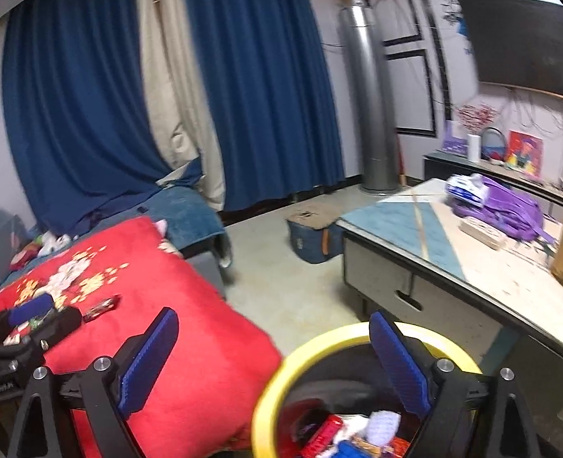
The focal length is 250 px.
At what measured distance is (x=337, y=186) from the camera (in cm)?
240.2

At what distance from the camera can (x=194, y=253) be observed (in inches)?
41.47

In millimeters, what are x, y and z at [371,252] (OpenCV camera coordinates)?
(274, 69, 725)

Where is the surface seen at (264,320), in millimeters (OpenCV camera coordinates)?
(-73, 400, 1051)

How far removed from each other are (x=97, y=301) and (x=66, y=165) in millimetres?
1540

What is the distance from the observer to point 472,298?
0.427m

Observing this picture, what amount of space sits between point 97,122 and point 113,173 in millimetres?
408

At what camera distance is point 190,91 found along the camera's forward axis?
147.8 centimetres

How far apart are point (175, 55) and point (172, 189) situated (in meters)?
1.003

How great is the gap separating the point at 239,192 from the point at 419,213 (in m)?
1.476

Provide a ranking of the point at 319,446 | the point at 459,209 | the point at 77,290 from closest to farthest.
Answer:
the point at 319,446 → the point at 77,290 → the point at 459,209

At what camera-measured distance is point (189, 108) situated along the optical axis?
1.503 m

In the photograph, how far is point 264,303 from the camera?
1144 millimetres

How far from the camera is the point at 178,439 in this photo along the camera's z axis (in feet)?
0.514

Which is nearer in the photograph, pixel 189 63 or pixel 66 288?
pixel 66 288

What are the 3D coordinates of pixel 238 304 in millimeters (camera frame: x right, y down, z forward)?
(-211, 366, 1174)

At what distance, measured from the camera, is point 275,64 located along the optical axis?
5.659 feet

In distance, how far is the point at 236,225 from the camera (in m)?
2.043

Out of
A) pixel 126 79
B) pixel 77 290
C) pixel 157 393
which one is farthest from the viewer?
pixel 126 79

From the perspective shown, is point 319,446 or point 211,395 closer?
point 211,395

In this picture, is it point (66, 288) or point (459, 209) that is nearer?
point (66, 288)

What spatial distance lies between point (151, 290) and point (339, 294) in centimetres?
92.9

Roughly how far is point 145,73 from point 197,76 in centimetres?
39.0
